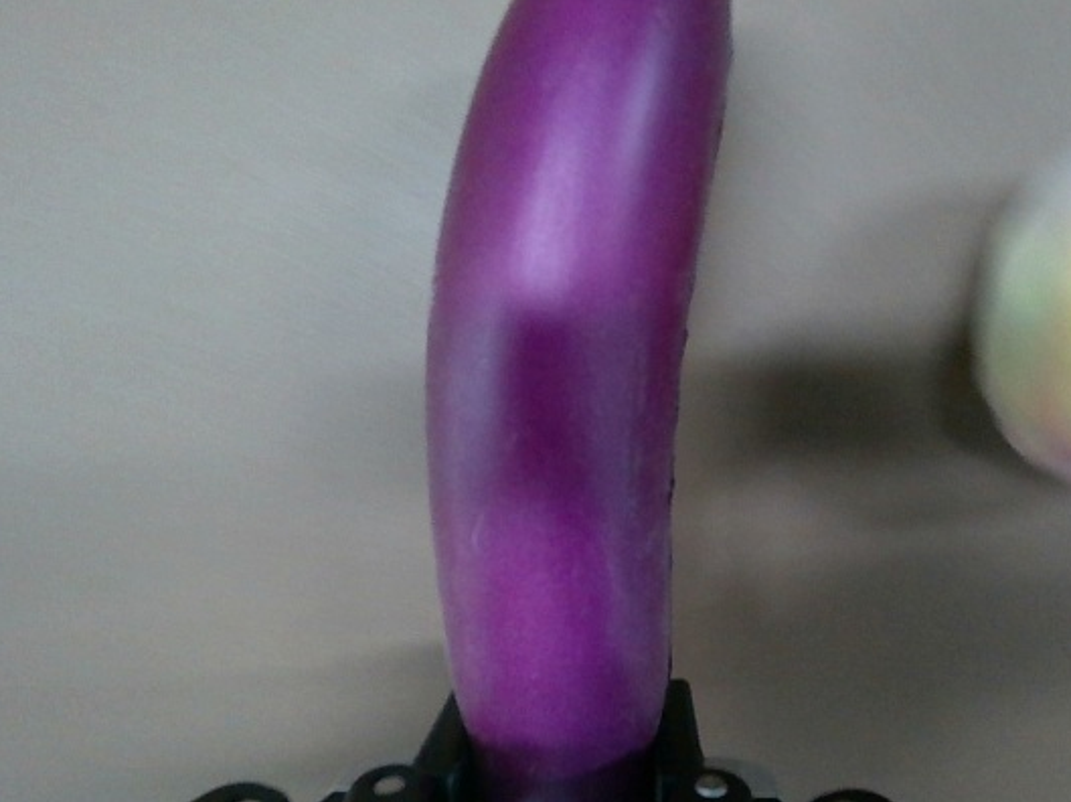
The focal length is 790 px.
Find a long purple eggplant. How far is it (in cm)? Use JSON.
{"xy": [594, 128], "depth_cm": 9.2}
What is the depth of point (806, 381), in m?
0.177
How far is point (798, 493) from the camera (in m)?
0.182
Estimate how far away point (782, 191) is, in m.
0.170
